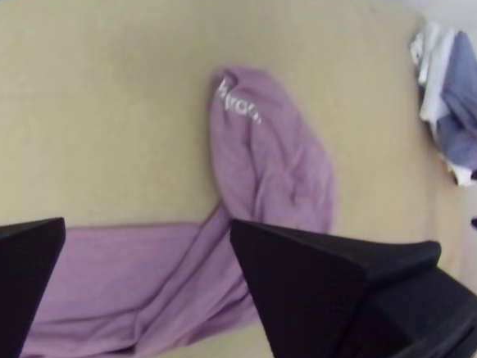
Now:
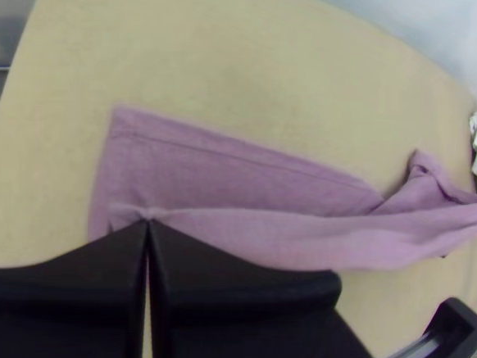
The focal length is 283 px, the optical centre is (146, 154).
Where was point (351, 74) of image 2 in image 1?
[170, 75]
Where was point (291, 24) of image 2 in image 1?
[67, 42]
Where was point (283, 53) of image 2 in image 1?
[53, 95]
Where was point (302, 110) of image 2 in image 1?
[82, 168]
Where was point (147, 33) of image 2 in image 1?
out of view
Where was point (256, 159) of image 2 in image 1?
hidden
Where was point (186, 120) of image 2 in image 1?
out of view
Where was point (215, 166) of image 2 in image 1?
out of view
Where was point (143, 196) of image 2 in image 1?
out of view
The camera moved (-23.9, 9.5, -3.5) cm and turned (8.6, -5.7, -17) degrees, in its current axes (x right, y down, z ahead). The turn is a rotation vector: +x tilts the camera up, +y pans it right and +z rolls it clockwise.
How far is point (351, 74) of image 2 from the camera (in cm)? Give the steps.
Same point in image 1: (170, 75)
Lens distortion: too large to triangulate
Estimated depth ≈ 33.5 cm
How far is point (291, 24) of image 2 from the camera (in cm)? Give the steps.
Same point in image 1: (67, 42)
Lens distortion: too large to triangulate
Estimated depth ≈ 34.7 cm
